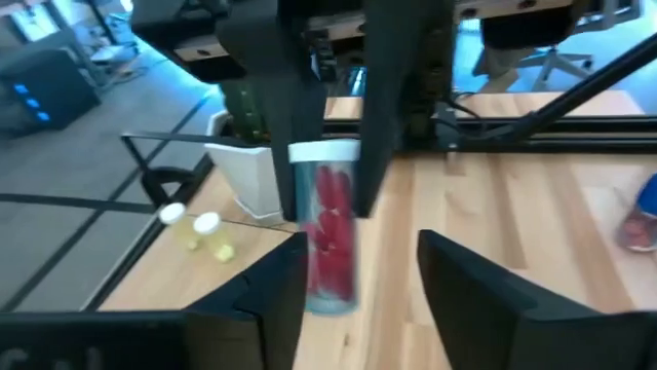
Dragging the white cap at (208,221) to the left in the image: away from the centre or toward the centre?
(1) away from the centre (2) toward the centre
1

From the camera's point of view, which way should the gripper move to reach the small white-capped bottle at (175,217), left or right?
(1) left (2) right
1

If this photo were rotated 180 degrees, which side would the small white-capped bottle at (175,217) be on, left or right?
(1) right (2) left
1

